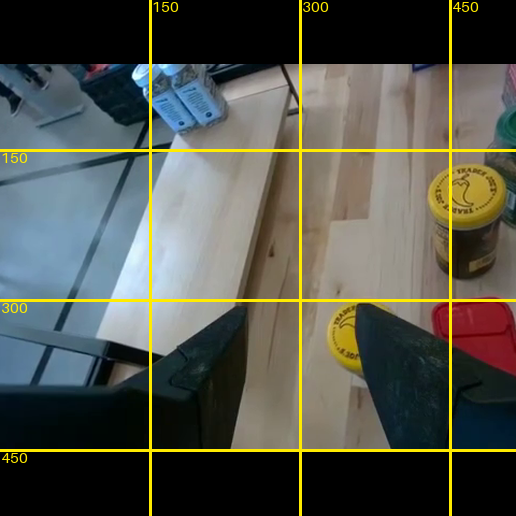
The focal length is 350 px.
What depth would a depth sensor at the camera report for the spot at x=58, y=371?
1.778 metres
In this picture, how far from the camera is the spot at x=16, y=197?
3.191 metres
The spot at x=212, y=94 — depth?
0.499 metres
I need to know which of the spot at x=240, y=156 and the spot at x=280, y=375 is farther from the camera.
the spot at x=240, y=156
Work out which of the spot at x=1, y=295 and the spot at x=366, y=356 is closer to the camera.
the spot at x=366, y=356
